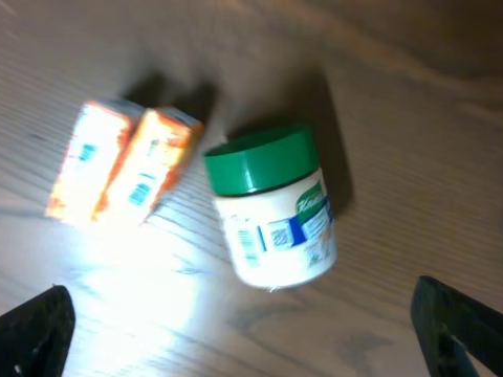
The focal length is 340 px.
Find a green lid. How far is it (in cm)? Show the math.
Pixel: (264, 160)
Endpoints: (208, 175), (314, 148)
Apparent span = sqrt((314 - 208)**2 + (175 - 148)**2) = 109 px
Actual span ~ 6.0 cm
Distance = focal length * actual span / apparent span = 340 * 6.0 / 109 = 18.7 cm
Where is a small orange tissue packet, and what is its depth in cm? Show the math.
Pixel: (108, 118)
Endpoints: (68, 149), (115, 170)
Apparent span = sqrt((115 - 68)**2 + (170 - 149)**2) = 51 px
Actual span ~ 2.8 cm
Distance = focal length * actual span / apparent span = 340 * 2.8 / 51 = 18.7 cm
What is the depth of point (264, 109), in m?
0.23
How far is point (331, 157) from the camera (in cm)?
23.7
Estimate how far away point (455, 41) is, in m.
0.21
